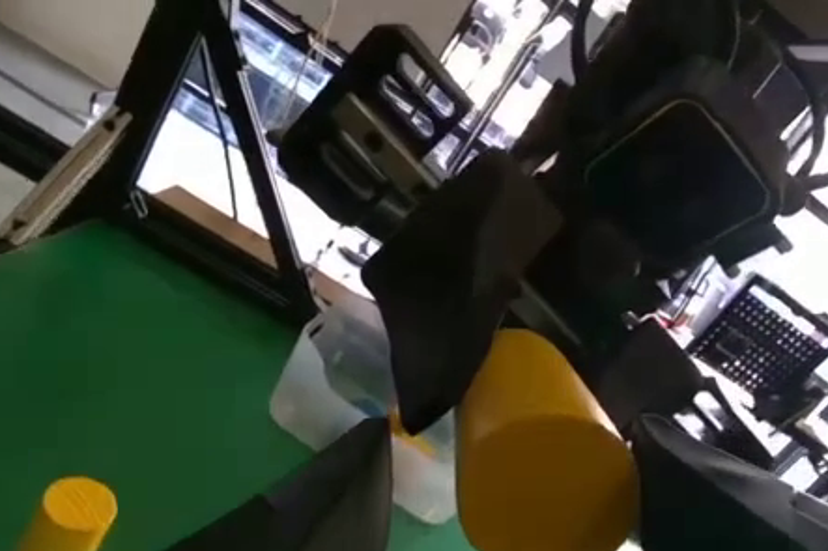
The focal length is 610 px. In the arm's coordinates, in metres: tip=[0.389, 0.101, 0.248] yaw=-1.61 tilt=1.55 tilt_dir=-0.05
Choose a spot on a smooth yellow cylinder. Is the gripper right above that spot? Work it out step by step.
Smooth yellow cylinder: at (544, 460)
Where the gripper would land: (517, 444)
Gap right in the image ≈ 0.000 m
Gap up in the image ≈ -0.011 m
Image right, in the arm's axes = (cos(yaw), sin(yaw)) = (cos(-1.61), sin(-1.61)) = (-0.039, -0.999)
Image up, in the arm's axes = (-sin(yaw), cos(yaw)) = (0.999, -0.039)
Move = gap right × image right + gap up × image up = 0.000 × (-0.039, -0.999) + (-0.011) × (0.999, -0.039) = (-0.011, 0.000) m
New position = tip + move = (0.389, 0.101) + (-0.011, 0.000) = (0.378, 0.101) m
Distance to move = √((-0.011)² + 0.000²) = 0.011 m
Lined up (within 0.02 m)? 0.011 < 0.02, so yes
